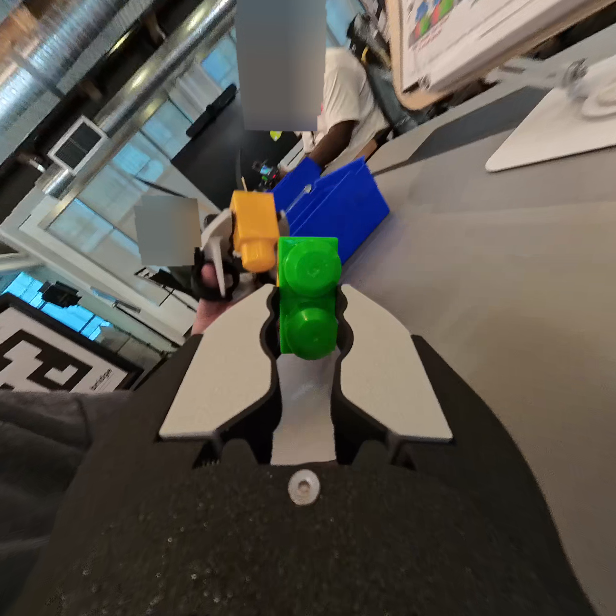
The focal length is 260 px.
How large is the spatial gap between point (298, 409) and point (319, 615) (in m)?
0.27

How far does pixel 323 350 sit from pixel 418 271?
22.0cm

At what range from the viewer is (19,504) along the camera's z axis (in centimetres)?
25.0

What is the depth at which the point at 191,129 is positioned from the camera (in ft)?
10.65

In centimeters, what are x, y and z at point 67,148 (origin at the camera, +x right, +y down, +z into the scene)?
(-308.8, -206.5, 333.9)

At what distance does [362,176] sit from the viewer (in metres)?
0.41

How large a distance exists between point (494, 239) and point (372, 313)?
0.22m

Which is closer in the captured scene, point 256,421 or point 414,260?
point 256,421

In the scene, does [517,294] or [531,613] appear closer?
[531,613]

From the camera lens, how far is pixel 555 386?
0.15 m

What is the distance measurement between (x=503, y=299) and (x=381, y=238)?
0.788ft

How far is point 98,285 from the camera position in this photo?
14.502 ft

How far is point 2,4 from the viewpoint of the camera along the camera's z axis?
5.691 ft

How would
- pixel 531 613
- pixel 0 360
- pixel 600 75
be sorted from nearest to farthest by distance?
pixel 531 613
pixel 600 75
pixel 0 360

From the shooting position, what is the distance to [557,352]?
0.16 m

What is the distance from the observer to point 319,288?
12.1 centimetres

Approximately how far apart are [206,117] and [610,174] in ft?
13.49

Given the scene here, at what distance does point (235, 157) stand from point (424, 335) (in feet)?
13.50

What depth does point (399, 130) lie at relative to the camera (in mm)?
1204

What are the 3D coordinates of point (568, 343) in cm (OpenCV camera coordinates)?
(15.8, 2.1, 15.7)

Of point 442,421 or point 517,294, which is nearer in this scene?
point 442,421

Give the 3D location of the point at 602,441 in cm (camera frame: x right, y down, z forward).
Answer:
(14.0, 6.3, 12.3)

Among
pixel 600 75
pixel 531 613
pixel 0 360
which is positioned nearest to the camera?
pixel 531 613
